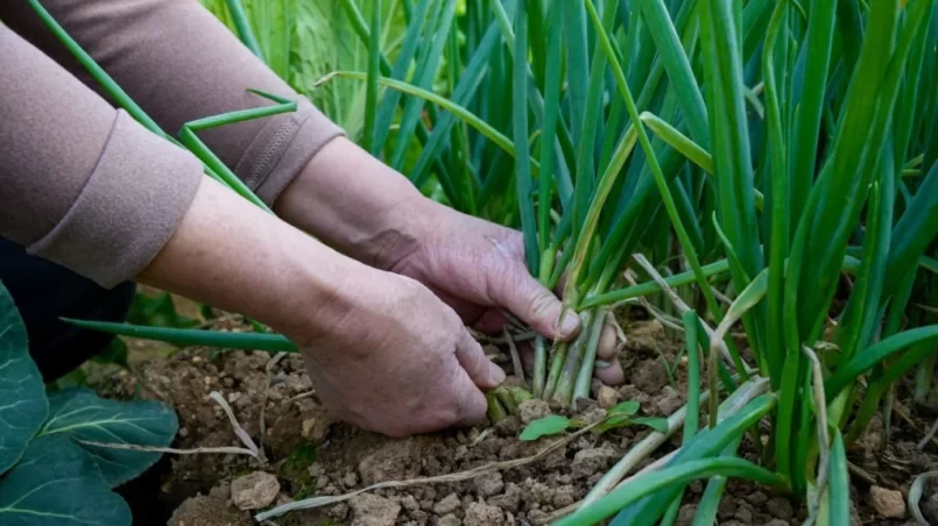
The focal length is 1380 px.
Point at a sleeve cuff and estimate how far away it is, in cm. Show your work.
Location: (125, 206)
Edge pixels: (76, 271), (171, 146)
Size in pixels = sqrt((171 - 76)^2 + (271 - 146)^2) = 157 px
Actual size ≈ 9.5 cm
Depth = focal length * actual size / size in pixels = 1380 * 9.5 / 157 = 83.5 cm
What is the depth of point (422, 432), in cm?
94.7
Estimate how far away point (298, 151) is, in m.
1.06
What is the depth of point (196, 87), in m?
1.06
